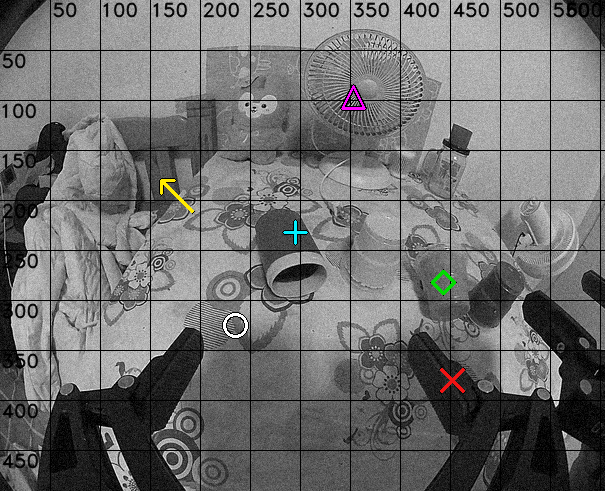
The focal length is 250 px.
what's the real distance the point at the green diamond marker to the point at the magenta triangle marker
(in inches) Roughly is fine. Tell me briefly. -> About 12 inches apart.
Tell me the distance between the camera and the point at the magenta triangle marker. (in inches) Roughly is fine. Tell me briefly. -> Looks like 14 inches.
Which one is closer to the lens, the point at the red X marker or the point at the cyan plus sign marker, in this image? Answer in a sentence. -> The point at the red X marker is nearer.
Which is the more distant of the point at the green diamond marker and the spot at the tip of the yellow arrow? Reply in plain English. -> The spot at the tip of the yellow arrow, I'd say.
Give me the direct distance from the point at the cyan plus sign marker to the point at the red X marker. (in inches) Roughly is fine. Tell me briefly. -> About 9 inches apart.
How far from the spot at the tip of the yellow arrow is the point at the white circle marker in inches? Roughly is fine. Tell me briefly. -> Roughly 24 inches.
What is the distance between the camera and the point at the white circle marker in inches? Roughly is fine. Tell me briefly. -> Around 10 inches.
